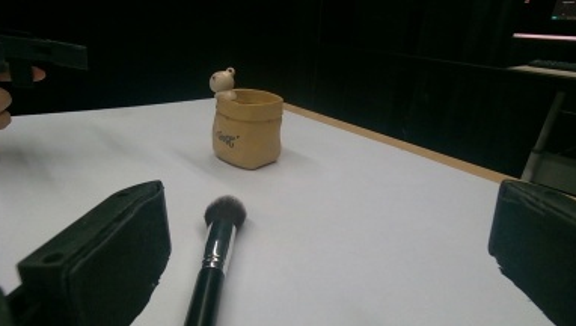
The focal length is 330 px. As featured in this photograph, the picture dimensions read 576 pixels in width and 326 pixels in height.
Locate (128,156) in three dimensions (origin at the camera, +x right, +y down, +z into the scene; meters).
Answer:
(-0.185, -0.008, 0.387)

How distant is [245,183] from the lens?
1.146 feet

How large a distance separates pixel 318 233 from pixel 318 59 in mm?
1422

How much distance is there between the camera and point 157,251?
7.3 centimetres

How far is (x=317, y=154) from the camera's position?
44.4 cm

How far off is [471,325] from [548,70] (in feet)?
4.326

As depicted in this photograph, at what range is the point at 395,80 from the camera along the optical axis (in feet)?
4.978

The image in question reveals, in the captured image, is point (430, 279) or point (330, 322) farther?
point (430, 279)

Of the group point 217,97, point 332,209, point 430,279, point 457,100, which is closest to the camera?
point 430,279

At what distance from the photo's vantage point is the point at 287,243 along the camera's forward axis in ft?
0.846

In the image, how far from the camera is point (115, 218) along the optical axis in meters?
0.061

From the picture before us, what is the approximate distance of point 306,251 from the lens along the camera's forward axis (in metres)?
0.252

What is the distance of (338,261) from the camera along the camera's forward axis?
24.2 centimetres

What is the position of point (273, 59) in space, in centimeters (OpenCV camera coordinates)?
(-5.4, -40.0, 127.6)

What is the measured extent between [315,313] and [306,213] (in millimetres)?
116

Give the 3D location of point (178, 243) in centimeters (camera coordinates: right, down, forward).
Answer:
(-8.2, 6.1, 24.8)

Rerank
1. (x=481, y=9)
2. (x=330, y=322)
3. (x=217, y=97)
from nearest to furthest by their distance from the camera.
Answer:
1. (x=330, y=322)
2. (x=217, y=97)
3. (x=481, y=9)

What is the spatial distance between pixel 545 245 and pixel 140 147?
0.422 meters

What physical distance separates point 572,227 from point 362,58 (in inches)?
57.88

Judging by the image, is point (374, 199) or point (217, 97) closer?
point (374, 199)

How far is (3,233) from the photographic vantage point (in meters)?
0.243

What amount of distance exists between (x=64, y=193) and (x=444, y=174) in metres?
0.420

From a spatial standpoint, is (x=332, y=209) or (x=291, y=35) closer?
(x=332, y=209)
